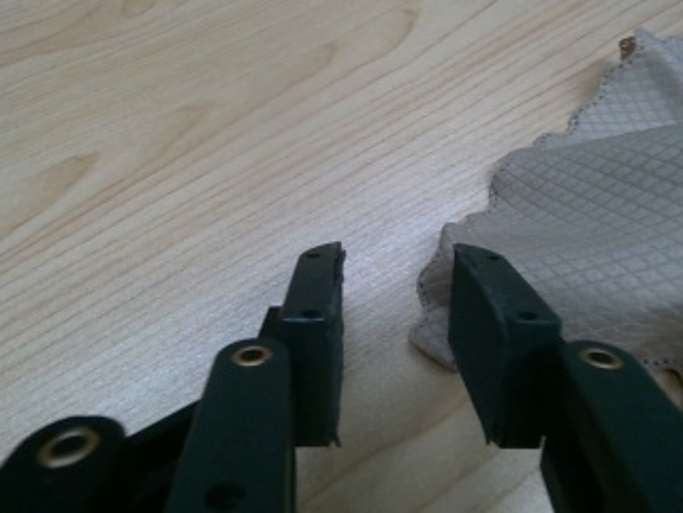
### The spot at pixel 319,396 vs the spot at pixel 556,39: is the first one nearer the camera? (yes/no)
Yes

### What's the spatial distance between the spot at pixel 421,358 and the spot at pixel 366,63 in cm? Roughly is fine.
10 cm

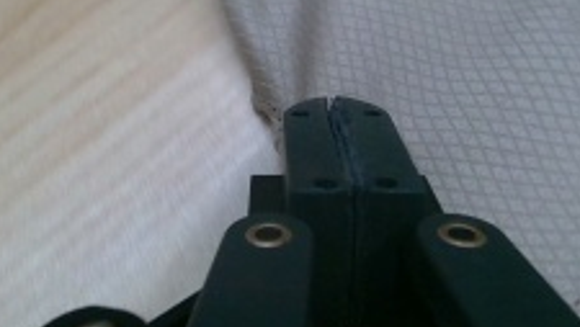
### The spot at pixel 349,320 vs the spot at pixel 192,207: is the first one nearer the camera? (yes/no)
Yes

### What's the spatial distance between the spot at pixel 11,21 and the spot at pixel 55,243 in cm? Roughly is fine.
6 cm

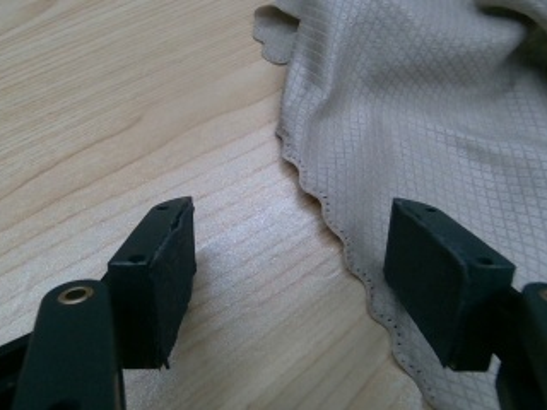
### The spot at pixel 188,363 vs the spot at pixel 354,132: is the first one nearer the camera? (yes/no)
Yes

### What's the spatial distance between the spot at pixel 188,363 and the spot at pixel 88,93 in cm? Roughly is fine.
11 cm

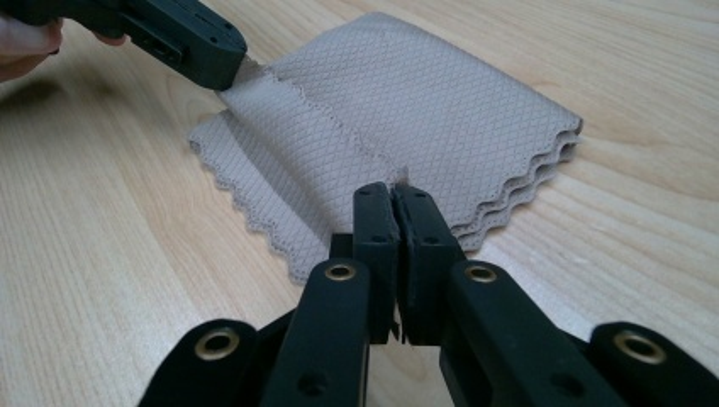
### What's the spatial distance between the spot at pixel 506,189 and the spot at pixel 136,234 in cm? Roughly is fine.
14 cm

